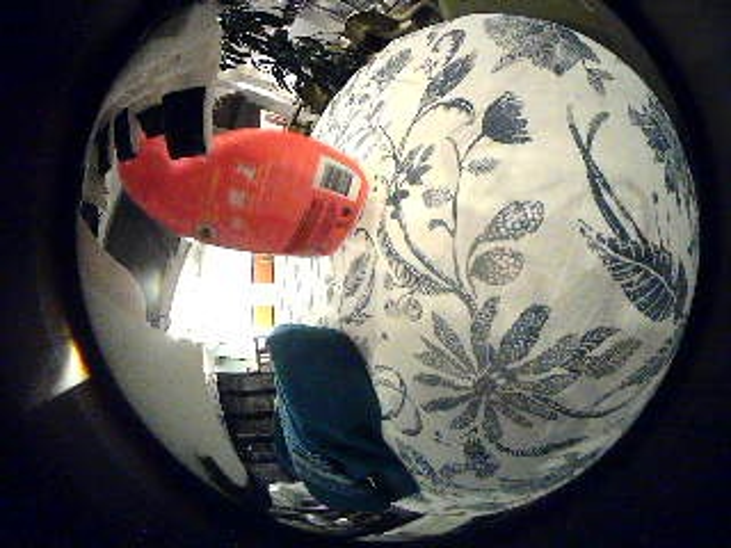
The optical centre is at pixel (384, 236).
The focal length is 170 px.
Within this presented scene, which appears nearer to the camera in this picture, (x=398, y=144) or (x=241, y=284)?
(x=398, y=144)

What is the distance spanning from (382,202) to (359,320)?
11.5cm

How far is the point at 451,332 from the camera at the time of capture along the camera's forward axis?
8.8 centimetres

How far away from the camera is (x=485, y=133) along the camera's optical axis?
0.088 m

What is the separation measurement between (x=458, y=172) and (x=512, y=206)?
4.0cm

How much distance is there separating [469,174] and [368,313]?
137 millimetres

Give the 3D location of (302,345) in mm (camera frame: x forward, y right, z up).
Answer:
(139, -87, -116)

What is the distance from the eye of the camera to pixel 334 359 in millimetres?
128

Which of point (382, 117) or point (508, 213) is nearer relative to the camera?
point (508, 213)

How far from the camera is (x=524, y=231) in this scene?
69mm

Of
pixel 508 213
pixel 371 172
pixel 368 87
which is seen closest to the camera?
pixel 508 213

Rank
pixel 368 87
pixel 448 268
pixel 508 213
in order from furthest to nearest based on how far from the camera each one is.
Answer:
pixel 368 87 > pixel 448 268 > pixel 508 213

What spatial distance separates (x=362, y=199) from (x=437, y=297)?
0.351ft

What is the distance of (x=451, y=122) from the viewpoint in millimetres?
108

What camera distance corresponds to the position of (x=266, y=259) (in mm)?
4086

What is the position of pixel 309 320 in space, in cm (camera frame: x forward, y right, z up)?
(25.4, -13.6, -15.5)

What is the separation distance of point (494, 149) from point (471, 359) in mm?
121

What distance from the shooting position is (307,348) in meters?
0.136

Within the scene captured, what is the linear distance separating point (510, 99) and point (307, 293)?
354 millimetres

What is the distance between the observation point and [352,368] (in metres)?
0.125

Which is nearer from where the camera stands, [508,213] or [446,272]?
[508,213]

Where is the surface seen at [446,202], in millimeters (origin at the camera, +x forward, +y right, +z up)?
(104, 36, 17)

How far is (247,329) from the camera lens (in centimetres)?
292.0
